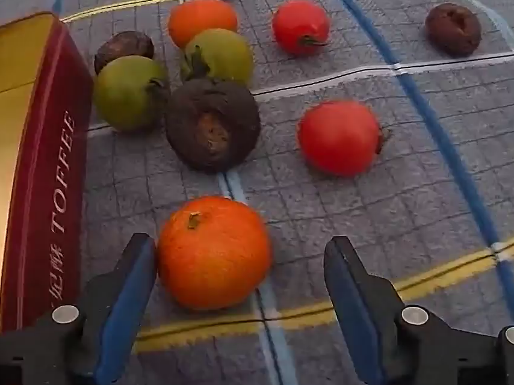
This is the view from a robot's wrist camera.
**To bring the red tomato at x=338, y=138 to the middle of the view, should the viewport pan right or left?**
right

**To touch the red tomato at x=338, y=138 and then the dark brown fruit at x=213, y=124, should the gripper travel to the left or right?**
left

